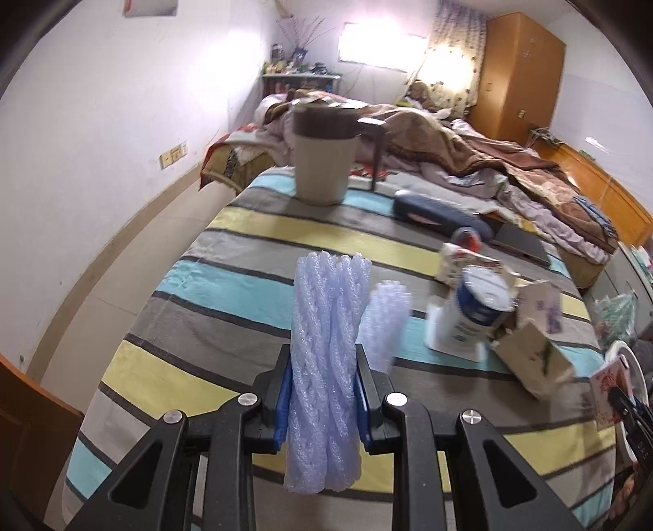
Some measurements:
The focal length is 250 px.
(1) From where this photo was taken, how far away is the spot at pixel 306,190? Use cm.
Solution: The z-distance from the camera to the spot at pixel 306,190 is 30.9 cm.
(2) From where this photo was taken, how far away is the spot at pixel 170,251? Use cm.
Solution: The z-distance from the camera to the spot at pixel 170,251 is 95.1 cm.
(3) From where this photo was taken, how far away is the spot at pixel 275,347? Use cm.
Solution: The z-distance from the camera to the spot at pixel 275,347 is 18.0 cm.
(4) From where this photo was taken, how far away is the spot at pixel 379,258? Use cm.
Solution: The z-distance from the camera to the spot at pixel 379,258 is 25.7 cm.
